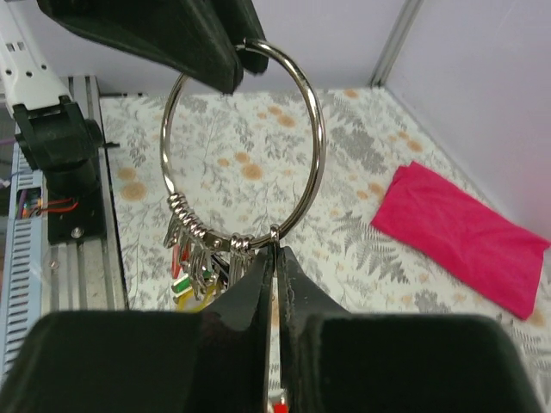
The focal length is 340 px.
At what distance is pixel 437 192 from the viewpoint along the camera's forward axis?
655 millimetres

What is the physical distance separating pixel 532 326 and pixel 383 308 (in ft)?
0.839

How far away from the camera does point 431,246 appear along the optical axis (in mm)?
564

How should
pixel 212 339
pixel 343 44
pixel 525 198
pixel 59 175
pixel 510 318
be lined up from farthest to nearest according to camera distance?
pixel 343 44 > pixel 525 198 > pixel 510 318 > pixel 59 175 > pixel 212 339

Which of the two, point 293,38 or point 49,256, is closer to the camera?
point 49,256

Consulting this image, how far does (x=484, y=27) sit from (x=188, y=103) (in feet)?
2.045

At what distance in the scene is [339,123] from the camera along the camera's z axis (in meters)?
0.767

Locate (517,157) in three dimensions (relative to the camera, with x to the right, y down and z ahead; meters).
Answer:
(0.476, -0.106, 0.663)

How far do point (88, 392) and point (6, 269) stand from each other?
1.657 feet

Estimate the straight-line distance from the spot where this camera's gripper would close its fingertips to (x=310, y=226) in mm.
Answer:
415

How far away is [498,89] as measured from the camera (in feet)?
2.216

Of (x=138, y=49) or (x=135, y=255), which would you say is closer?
(x=138, y=49)

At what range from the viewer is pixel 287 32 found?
765 millimetres

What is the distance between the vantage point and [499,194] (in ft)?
2.325

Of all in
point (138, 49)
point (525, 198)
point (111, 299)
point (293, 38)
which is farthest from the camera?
point (293, 38)

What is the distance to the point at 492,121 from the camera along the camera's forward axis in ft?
2.289

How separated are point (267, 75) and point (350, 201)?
1.313 ft

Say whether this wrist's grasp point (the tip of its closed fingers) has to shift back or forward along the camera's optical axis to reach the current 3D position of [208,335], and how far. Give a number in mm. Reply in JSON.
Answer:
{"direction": "back", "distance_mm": 116}

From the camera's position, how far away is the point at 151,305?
42.6cm

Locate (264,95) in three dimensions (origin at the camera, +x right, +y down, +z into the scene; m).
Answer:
(-0.032, -0.265, 0.774)

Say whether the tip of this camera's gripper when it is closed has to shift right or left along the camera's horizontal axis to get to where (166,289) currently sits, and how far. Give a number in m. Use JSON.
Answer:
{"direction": "left", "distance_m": 0.147}

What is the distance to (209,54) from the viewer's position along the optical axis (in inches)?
4.67

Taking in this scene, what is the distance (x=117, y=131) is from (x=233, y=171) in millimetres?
224

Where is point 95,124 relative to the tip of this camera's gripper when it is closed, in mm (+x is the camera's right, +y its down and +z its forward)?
(-231, -128, 275)

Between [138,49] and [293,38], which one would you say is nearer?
[138,49]

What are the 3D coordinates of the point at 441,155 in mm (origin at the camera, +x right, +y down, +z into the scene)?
(377, -128, 777)

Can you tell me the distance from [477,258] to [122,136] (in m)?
0.654
